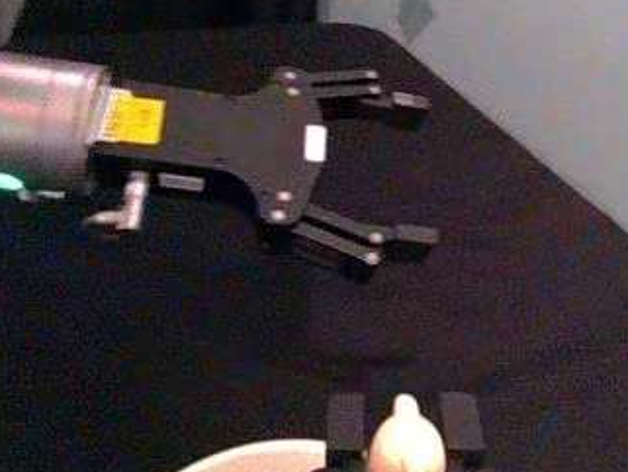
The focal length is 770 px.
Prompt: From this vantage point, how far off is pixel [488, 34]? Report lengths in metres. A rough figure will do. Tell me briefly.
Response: The distance from the camera to pixel [488, 34] is 0.66 m.

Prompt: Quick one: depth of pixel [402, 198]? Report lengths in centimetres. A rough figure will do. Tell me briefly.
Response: The z-distance from the camera to pixel [402, 198] is 56 cm.

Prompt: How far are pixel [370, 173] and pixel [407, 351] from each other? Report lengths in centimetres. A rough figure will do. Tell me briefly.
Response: Pixel [370, 173] and pixel [407, 351] sit about 19 cm from each other.

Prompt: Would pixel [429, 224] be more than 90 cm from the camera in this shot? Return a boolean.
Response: false

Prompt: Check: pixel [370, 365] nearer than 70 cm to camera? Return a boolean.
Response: true

